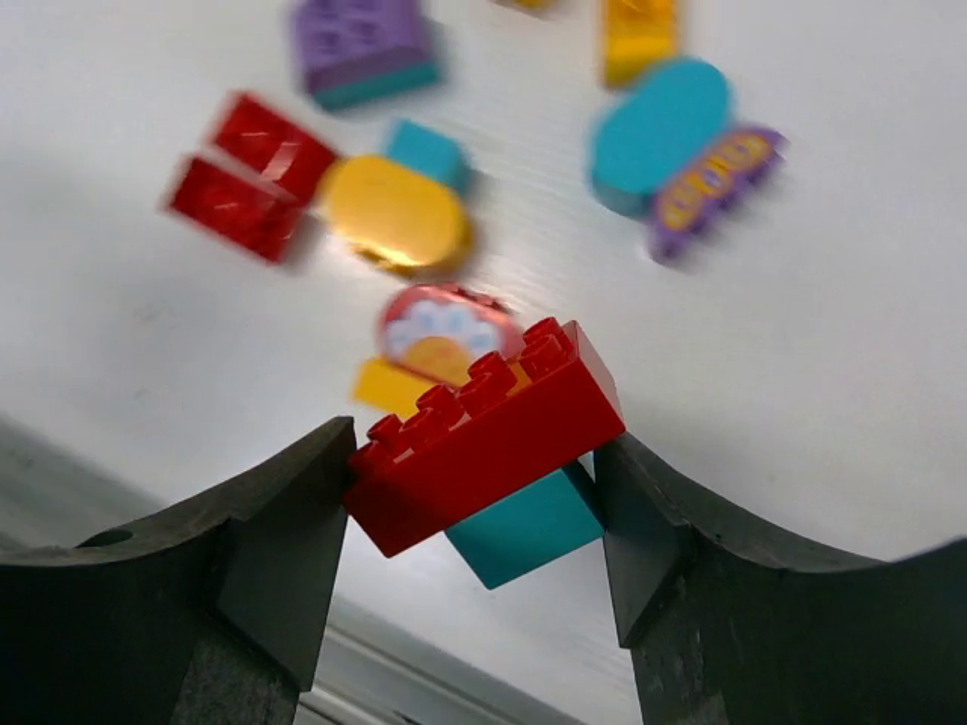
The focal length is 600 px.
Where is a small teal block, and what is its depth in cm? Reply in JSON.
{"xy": [541, 521], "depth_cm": 13.1}
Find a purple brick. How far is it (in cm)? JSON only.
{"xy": [351, 41], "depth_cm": 24.8}
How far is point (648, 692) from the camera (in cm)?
9.6
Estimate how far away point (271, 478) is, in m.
0.103
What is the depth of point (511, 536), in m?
0.133
